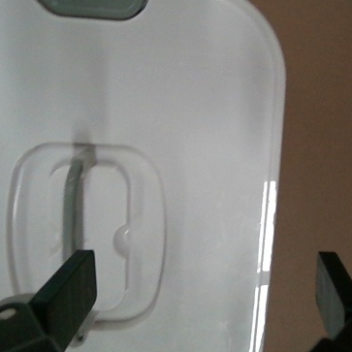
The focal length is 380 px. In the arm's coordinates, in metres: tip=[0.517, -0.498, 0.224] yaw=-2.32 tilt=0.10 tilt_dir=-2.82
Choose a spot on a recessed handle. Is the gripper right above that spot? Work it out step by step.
Recessed handle: at (76, 194)
Going straight down, the gripper lands at: (203, 211)
Error right in the picture ≈ -0.076 m
Error up in the picture ≈ 0.015 m
Picture right, in the arm's axes = (cos(yaw), sin(yaw)) = (cos(-2.32), sin(-2.32)) = (-0.681, -0.732)
Picture up, in the arm's axes = (-sin(yaw), cos(yaw)) = (0.732, -0.681)
Move = error right × picture right + error up × picture up = -0.076 × (-0.681, -0.732) + 0.015 × (0.732, -0.681) = (0.063, 0.045) m
Target = tip + move = (0.517, -0.498) + (0.063, 0.045) = (0.580, -0.453) m
Length of the move = √(0.063² + 0.045²) = 0.077 m
Lined up (within 0.02 m)? 0.077 ≥ 0.02, so no
